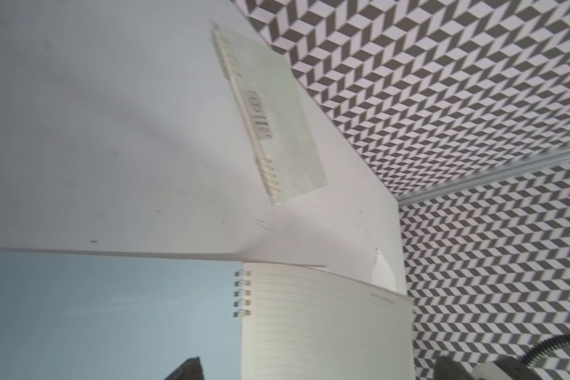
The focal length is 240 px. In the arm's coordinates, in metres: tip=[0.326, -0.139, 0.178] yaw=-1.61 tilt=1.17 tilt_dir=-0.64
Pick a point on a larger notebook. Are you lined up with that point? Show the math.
Larger notebook: pixel (69, 332)
Where the gripper would land, going straight down: (135, 344)
Offset right in the image ≈ -0.040 m
Offset up in the image ≈ 0.008 m
Image right, in the arm's axes = (cos(yaw), sin(yaw)) = (cos(-1.61), sin(-1.61)) = (-0.039, -0.999)
Image up, in the arm's axes = (-sin(yaw), cos(yaw)) = (0.999, -0.039)
Move = offset right × image right + offset up × image up = -0.040 × (-0.039, -0.999) + 0.008 × (0.999, -0.039) = (0.010, 0.040) m
New position = tip + move = (0.326, -0.139) + (0.010, 0.040) = (0.336, -0.099) m
Length of the move = √(0.010² + 0.040²) = 0.041 m
Lined up (within 0.02 m)? 0.041 ≥ 0.02, so no
